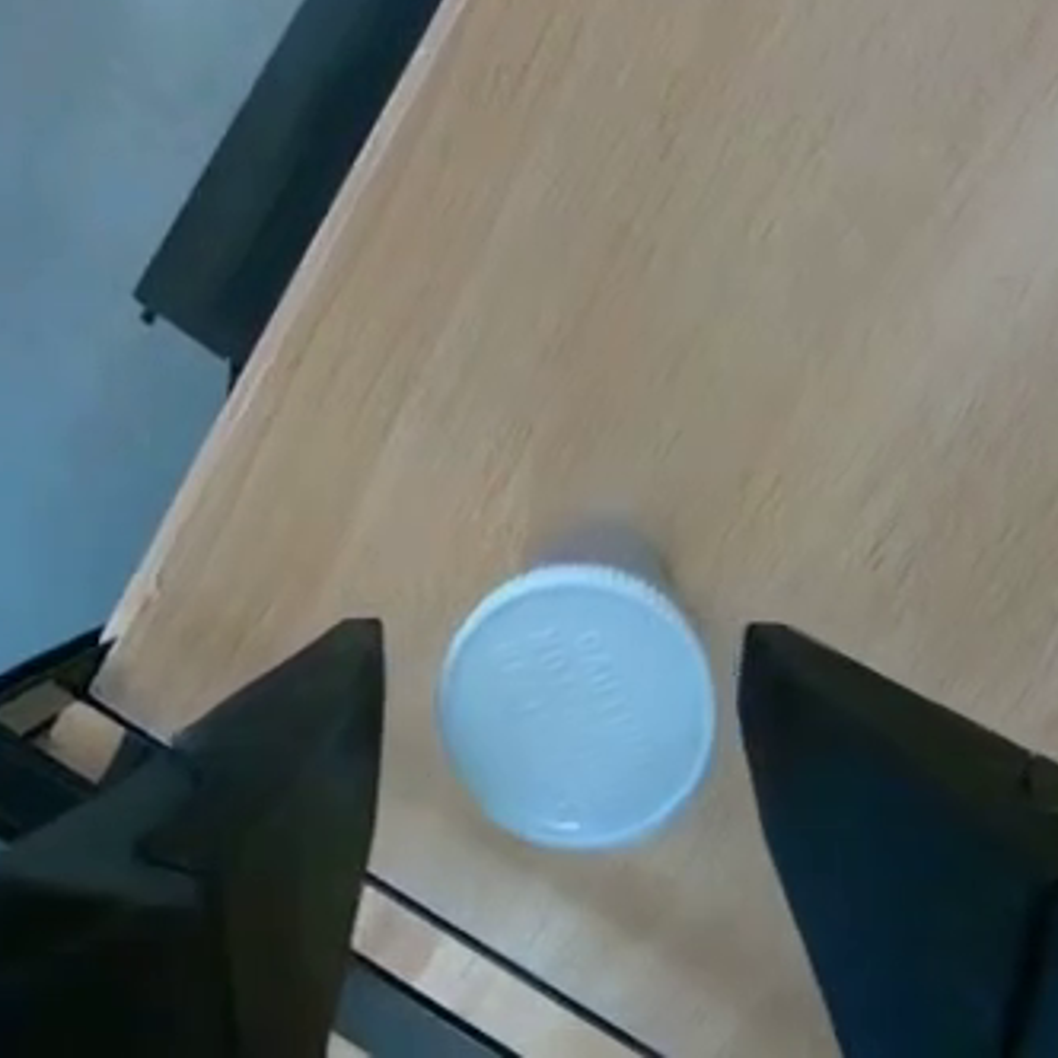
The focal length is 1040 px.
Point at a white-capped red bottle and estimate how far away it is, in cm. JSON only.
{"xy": [575, 702], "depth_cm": 9.4}
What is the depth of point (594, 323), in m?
0.150
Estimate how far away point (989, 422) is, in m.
0.144
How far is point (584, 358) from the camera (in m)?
0.151
